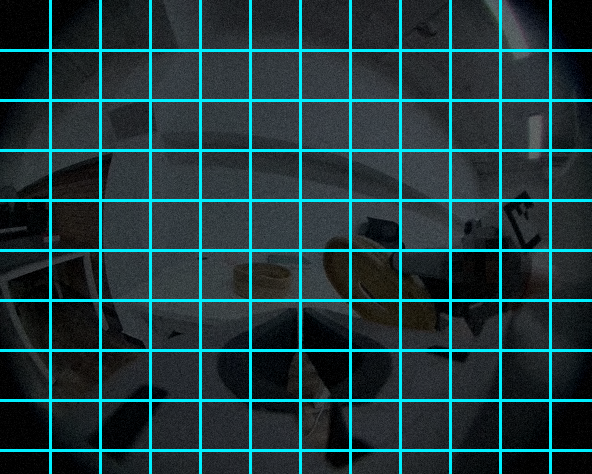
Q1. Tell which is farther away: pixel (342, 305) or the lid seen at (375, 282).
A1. pixel (342, 305)

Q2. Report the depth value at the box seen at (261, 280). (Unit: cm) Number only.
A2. 41.5

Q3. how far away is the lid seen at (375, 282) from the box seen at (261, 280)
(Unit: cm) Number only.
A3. 33.0

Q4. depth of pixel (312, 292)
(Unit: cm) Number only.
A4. 52.9

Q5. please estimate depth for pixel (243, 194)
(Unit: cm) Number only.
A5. 82.3

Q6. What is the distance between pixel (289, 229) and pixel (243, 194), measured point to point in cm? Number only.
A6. 37.1

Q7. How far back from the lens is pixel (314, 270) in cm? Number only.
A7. 79.6

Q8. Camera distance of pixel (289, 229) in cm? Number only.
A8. 92.3

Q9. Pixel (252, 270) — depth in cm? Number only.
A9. 50.4

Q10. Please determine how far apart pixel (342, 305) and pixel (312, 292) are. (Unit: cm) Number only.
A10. 13.2

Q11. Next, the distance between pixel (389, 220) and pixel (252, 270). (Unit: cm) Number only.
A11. 122.1

